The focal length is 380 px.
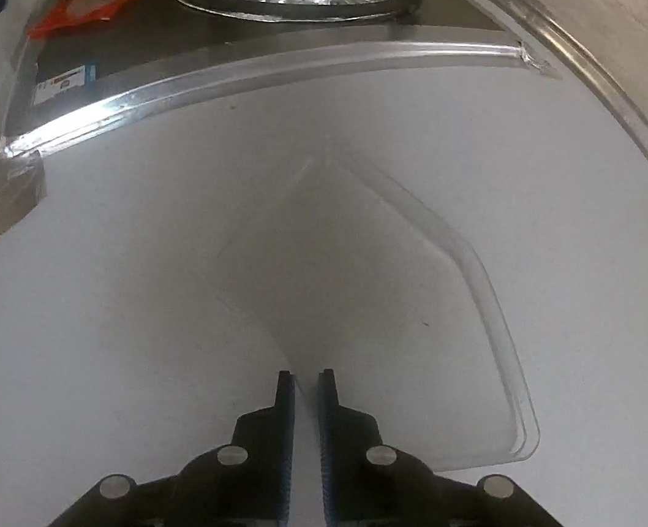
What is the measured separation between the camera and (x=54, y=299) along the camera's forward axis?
0.127 m

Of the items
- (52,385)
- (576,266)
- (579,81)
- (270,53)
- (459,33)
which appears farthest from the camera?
(579,81)

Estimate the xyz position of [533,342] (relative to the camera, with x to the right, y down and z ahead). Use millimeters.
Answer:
(93, 33, 146)

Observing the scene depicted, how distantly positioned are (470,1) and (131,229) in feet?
1.236

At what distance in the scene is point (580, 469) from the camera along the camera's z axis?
0.121 metres

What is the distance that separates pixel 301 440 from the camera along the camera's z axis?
11.8 cm

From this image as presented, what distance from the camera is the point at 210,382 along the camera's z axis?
12.3 cm

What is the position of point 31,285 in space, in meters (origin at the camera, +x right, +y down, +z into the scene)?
(-0.126, 0.007, 0.127)

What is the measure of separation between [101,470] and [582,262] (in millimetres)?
242

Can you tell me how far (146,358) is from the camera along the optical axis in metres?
0.123

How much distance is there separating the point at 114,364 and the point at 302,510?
0.085 meters

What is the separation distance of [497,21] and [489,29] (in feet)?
0.123

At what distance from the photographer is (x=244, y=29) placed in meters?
0.214

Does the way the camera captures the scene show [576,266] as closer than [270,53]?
Yes

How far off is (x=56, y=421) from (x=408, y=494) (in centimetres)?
12.5

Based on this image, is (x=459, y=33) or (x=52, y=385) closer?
(x=52, y=385)

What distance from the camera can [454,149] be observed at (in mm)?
191

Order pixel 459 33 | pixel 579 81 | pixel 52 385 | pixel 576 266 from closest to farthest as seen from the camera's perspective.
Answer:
pixel 52 385 → pixel 576 266 → pixel 459 33 → pixel 579 81

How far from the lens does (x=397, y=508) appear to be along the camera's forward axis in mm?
61

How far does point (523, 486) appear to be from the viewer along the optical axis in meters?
0.117

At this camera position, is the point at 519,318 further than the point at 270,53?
No

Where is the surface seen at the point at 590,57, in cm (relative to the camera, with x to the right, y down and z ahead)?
(27.2, -21.3, 26.9)

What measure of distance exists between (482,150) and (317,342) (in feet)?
0.475
